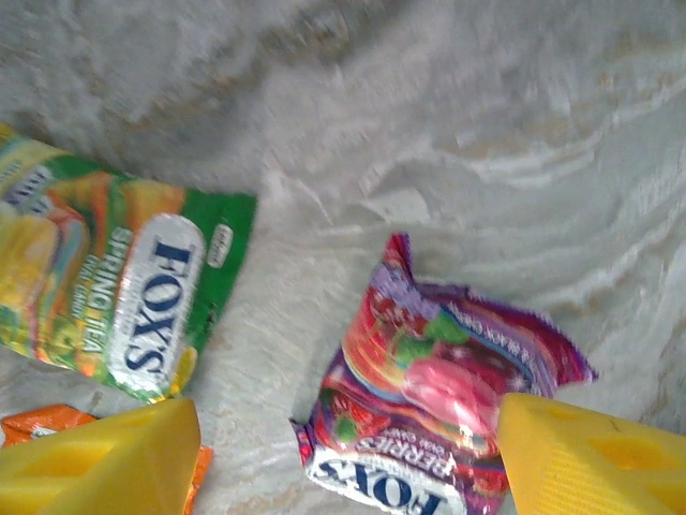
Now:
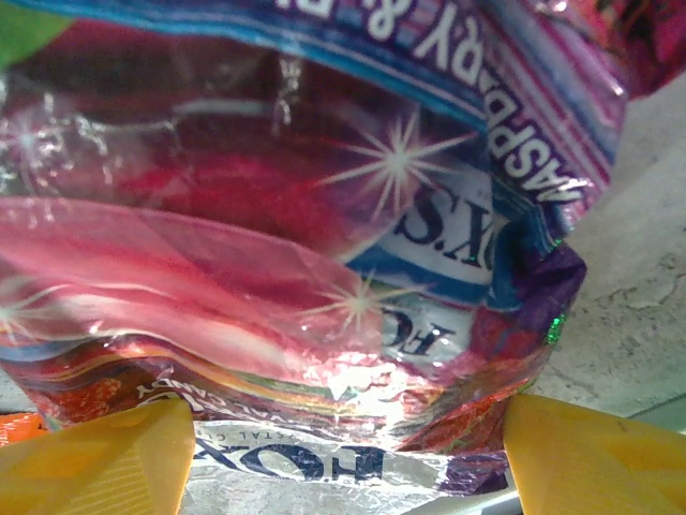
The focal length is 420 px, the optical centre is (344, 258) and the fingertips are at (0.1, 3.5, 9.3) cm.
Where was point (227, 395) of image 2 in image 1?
[427, 437]
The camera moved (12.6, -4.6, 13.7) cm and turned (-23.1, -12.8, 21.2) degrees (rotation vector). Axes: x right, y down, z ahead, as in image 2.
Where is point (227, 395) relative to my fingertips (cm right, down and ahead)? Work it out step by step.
Same point in image 1: (427, 437)
Lens distortion: small
Corrected for the turn = (427, 437) rotated by (23.1, 12.8, -21.2) degrees = (551, 208)
Parallax in x = 551 − 227 = 324 px
Pixels from centre = 551 − 344 = 207 px
Depth = (focal length × move right − pixels from centre × move ahead) / parallax = (420 × 12.6 − 207 × 13.7) / 324 = (5292 − 2835.9) / 324 = 2456.1 / 324 = 7.6 cm
Right of the camera = (x − centre x) × depth / focal length = (227 − 344) × 7.6 / 420 = -2.1 cm
Down from the camera = (y − centre y) × depth / focal length = (395 − 258) × 7.6 / 420 = 2.5 cm
Offset = (right, down, depth) − fingertips = (-2.1, 2.5, 7.6) − (0.1, 3.5, 9.3) = (-2.2, -1.0, -1.7) cm
If I closed now, would that point be between the fingertips? maybe
